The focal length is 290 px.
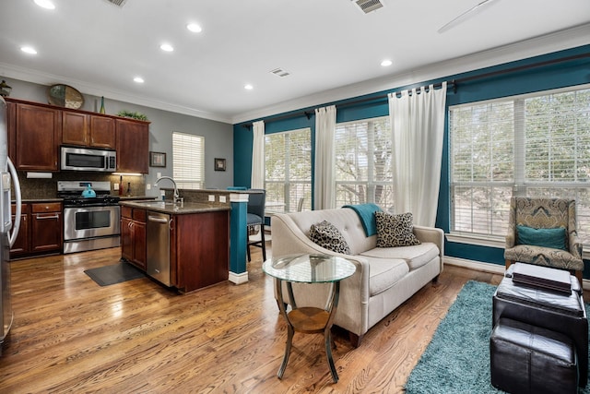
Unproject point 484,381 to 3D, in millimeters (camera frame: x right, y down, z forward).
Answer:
(1103, 1074, 1663)

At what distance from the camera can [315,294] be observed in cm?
223

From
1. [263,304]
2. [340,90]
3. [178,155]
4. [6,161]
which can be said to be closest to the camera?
[6,161]

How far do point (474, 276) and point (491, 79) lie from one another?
2.56 m

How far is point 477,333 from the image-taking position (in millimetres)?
2195

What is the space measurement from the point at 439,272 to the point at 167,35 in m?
4.18

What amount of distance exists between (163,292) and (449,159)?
4074mm

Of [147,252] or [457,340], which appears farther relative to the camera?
[147,252]

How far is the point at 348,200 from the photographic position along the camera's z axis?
17.0ft

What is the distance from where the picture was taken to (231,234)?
3322mm

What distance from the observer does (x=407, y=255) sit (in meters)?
2.75

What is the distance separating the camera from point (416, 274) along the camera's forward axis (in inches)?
109

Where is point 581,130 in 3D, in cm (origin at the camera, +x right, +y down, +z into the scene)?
(322, -75, 321)

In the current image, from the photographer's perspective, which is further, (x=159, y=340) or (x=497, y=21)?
(x=497, y=21)

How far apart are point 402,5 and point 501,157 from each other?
231cm

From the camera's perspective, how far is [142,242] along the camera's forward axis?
349 centimetres

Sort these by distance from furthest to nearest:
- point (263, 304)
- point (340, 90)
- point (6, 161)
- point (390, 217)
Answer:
point (340, 90), point (390, 217), point (263, 304), point (6, 161)

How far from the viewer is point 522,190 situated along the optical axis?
3.59 metres

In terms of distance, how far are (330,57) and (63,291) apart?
424cm

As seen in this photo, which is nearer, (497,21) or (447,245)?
(497,21)

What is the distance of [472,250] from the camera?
395cm

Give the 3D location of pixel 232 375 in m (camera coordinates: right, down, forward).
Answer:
(-0.38, 1.08, 1.74)

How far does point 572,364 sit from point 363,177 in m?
3.77
